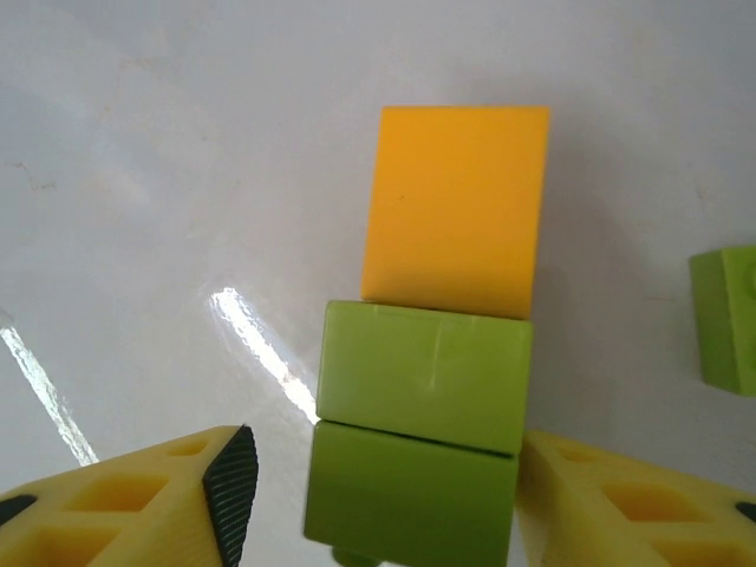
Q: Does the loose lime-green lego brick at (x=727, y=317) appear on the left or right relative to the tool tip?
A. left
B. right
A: B. right
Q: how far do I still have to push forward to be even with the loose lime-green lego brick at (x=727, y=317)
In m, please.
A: 0.017 m
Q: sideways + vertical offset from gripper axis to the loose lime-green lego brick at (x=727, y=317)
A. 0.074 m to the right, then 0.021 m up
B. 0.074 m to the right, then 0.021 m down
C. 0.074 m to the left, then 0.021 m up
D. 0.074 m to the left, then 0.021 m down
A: A. 0.074 m to the right, then 0.021 m up
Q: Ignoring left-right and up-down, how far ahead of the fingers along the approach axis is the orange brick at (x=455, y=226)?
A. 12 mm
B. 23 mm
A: A. 12 mm
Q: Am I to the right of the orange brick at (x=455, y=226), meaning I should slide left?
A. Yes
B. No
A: B. No
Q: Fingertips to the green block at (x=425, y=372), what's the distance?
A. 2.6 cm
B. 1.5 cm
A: A. 2.6 cm
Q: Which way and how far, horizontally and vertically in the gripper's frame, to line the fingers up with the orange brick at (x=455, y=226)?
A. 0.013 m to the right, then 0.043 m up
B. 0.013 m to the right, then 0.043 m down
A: A. 0.013 m to the right, then 0.043 m up
